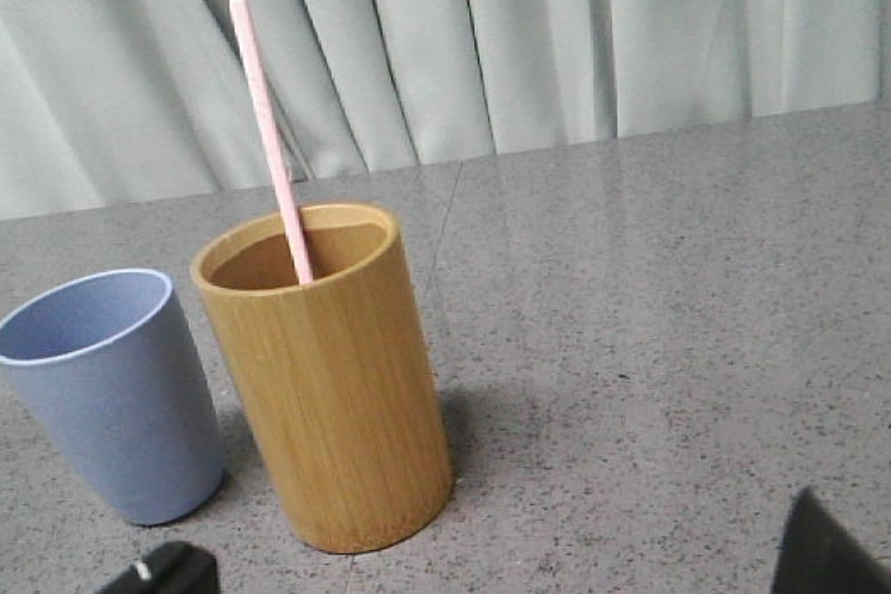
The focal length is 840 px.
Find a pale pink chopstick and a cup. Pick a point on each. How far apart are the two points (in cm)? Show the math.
Pale pink chopstick: pixel (238, 11), depth: about 33.0 cm
Cup: pixel (99, 359), depth: about 33.8 cm
Gap in the image plane: about 14.8 cm
Depth gap = 33.8 - 33.0 = 0.8 cm
Straight-line distance = sqrt(gap in the image plane^2 + depth gap^2) = sqrt(14.8^2 + 0.8^2) = 14.8 cm
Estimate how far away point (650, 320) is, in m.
0.48
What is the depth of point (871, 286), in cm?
47.5
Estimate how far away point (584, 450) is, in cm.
40.0
